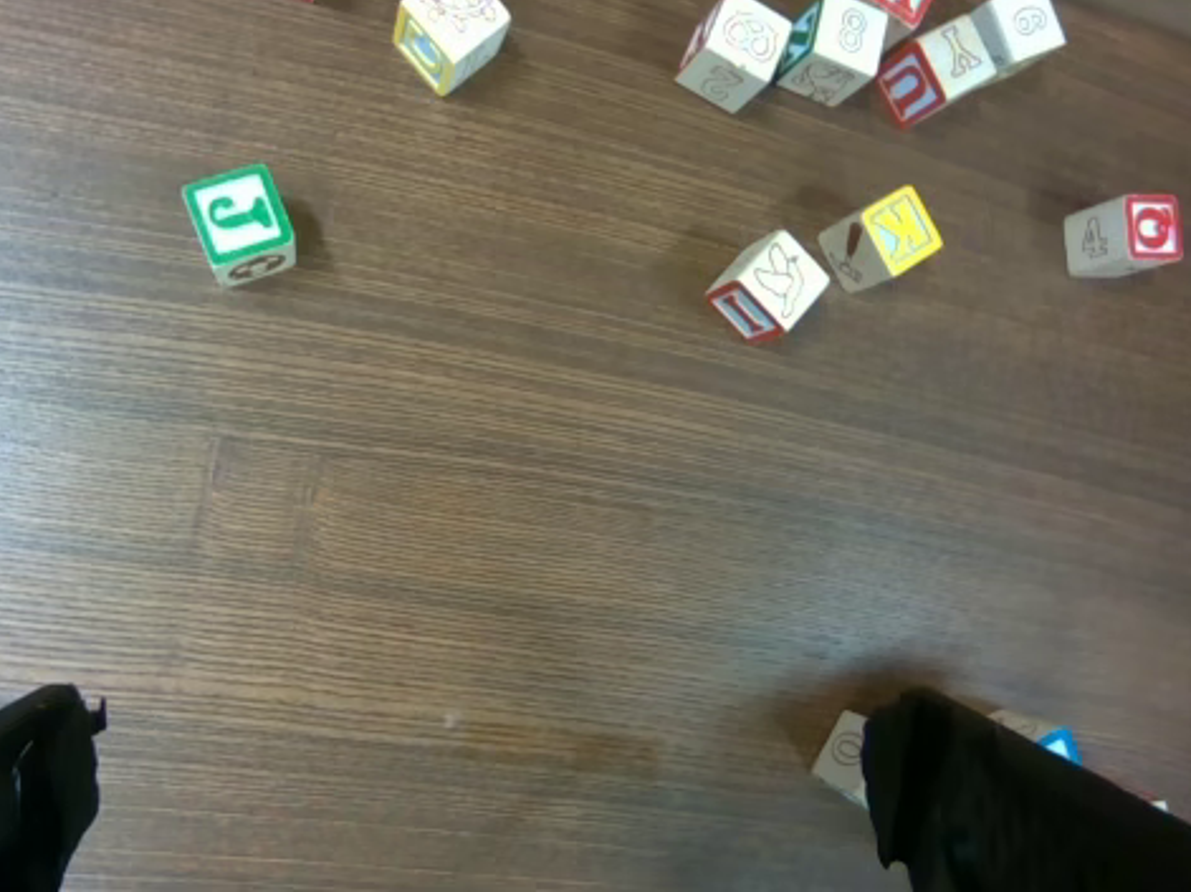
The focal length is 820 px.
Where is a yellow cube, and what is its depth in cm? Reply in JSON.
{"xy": [896, 231], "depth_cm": 33.3}
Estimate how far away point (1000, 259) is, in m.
0.380
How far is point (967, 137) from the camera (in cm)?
38.1
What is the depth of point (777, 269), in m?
0.320
